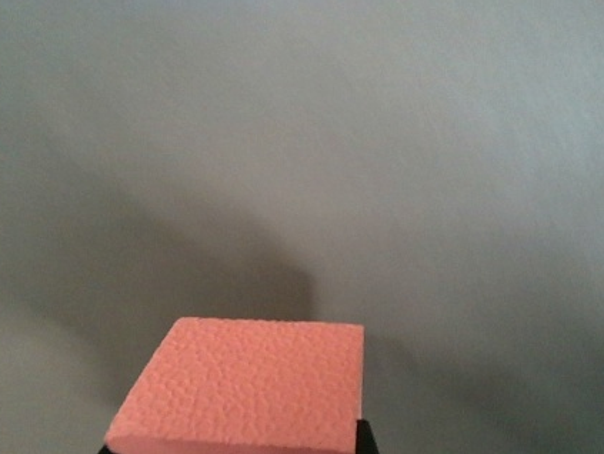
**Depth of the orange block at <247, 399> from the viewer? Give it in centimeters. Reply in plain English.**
That's 13.4 cm.

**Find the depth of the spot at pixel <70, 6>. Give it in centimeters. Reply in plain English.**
17.6 cm from the camera.

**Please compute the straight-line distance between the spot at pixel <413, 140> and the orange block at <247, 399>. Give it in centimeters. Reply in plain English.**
It's about 10.0 cm.

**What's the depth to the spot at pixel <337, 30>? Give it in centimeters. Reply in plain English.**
It's 17.6 cm away.

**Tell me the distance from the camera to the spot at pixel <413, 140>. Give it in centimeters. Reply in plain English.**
I'd say 18.5 cm.

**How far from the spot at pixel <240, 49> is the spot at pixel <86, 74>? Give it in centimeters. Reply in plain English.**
~5.2 cm

